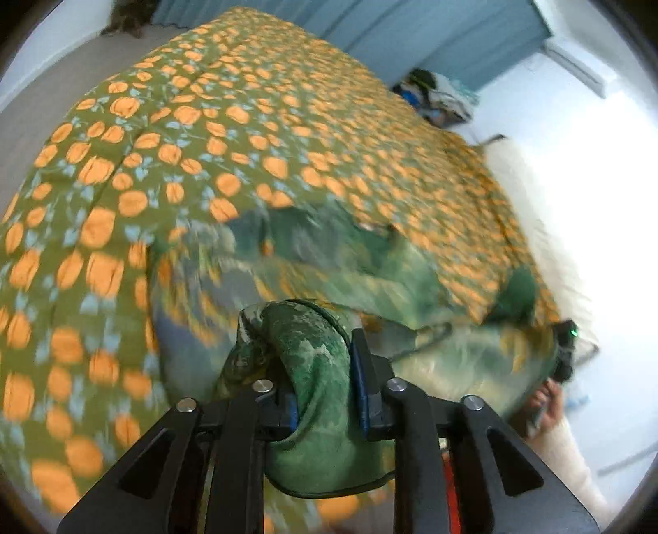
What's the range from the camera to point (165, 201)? Roughly 24 centimetres from the viewpoint.
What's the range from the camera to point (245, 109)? Roughly 39 centimetres from the viewpoint.
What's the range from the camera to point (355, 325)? Roughly 12 centimetres from the viewpoint.
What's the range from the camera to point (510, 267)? Roughly 108 centimetres from the viewpoint.
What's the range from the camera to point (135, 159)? Roughly 23 centimetres from the viewpoint.
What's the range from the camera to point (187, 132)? Roughly 29 centimetres from the viewpoint.
